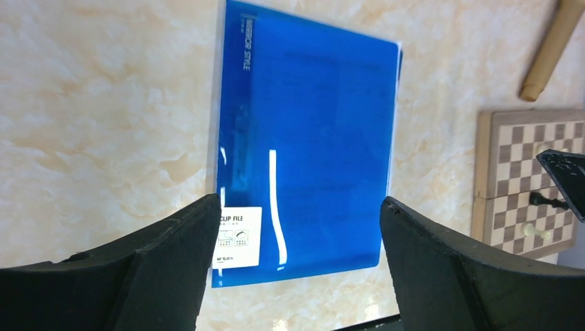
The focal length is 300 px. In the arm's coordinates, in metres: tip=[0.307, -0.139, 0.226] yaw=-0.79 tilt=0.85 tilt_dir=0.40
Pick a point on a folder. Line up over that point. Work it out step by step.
Folder: at (310, 138)
Spot straight below the gripper: (224, 165)
Gap right in the picture ≈ 0.107 m
Gap up in the picture ≈ 0.032 m
Picture right, in the arm's axes = (cos(yaw), sin(yaw)) = (cos(-0.79), sin(-0.79)) = (0.704, -0.710)
Picture up, in the arm's axes = (-sin(yaw), cos(yaw)) = (0.710, 0.704)
Move = gap right · picture right + gap up · picture up = 0.107 · (0.704, -0.710) + 0.032 · (0.710, 0.704) = (0.098, -0.053) m
Target = tip + move = (0.307, -0.139) + (0.098, -0.053) = (0.405, -0.192) m
Length of the move = √(0.098² + (-0.053)²) = 0.111 m
Already lined up (within 0.02 m)? 0.111 ≥ 0.02, so no
